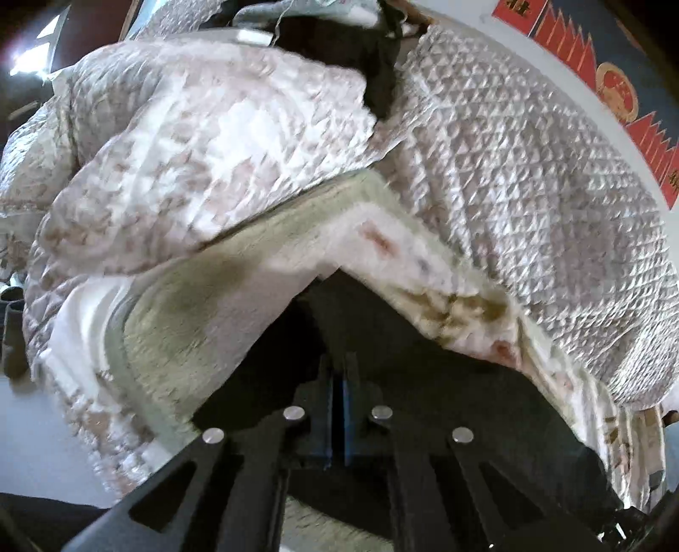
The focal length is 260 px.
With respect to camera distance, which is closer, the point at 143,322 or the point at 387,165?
the point at 143,322

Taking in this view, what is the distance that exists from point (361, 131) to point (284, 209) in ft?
0.738

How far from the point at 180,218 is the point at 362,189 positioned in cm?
28.1

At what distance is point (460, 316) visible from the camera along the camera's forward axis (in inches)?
12.48

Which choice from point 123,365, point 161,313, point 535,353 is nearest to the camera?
point 123,365

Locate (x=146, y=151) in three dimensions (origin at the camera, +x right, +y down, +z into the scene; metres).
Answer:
(-0.137, -0.101, 0.132)

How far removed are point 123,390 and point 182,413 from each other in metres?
0.041

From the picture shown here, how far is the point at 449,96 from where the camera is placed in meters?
0.363

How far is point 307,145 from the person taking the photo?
253mm

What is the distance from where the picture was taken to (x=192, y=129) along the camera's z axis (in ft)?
0.469

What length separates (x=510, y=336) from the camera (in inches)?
13.07

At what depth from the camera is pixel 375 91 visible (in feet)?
1.141

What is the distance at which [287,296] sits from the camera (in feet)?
0.656

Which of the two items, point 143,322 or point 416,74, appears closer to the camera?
point 143,322

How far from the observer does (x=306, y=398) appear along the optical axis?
83 mm

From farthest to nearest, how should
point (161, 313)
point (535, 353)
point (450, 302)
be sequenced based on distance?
point (535, 353) > point (450, 302) > point (161, 313)

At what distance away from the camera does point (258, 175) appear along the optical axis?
0.690ft

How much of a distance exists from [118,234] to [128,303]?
7.5 cm

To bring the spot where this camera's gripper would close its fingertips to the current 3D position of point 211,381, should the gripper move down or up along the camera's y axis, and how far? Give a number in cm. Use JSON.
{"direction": "down", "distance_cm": 1.9}

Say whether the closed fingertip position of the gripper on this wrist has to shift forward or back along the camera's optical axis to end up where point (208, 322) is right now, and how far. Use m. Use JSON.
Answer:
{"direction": "forward", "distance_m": 0.026}

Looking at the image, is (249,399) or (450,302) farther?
(450,302)

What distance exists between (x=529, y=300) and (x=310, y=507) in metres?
0.571

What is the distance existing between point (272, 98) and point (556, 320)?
0.678 meters

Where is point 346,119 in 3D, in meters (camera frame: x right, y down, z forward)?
(0.015, -0.234, 0.299)

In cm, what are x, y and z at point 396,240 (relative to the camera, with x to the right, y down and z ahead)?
(8.7, -7.2, 35.8)

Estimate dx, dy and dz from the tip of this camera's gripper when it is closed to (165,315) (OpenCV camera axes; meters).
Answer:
(-0.109, -0.019, 0.012)

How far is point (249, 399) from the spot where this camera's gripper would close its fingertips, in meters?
0.055
